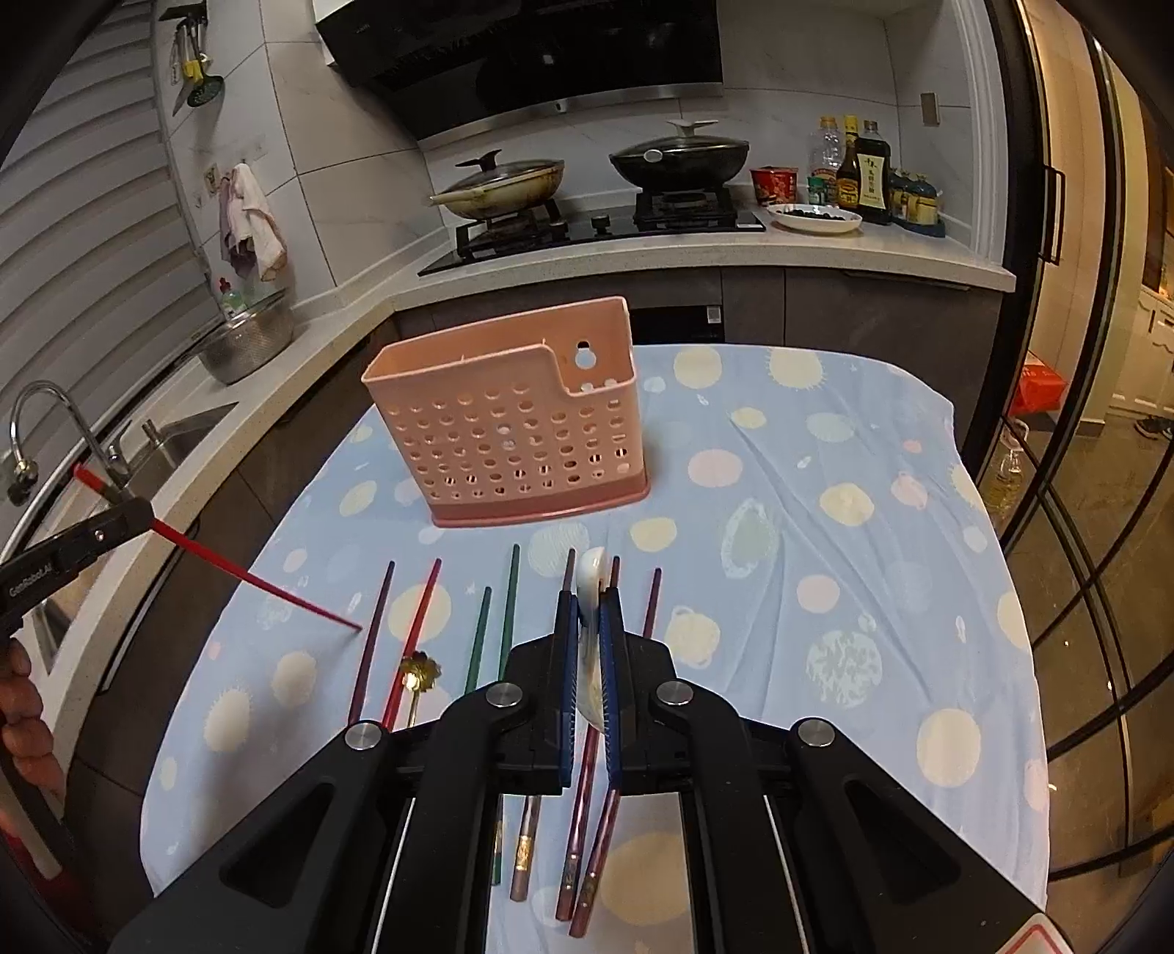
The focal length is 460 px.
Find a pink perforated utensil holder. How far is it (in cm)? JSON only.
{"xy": [507, 434], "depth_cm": 30.7}
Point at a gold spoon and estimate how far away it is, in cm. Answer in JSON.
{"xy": [417, 672], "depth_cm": 26.7}
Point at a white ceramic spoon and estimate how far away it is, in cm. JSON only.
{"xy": [589, 580], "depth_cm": 11.5}
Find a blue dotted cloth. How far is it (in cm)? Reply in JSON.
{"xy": [808, 514], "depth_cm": 31.5}
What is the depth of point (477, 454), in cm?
31.9
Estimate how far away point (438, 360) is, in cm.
32.9
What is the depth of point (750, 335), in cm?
79.7
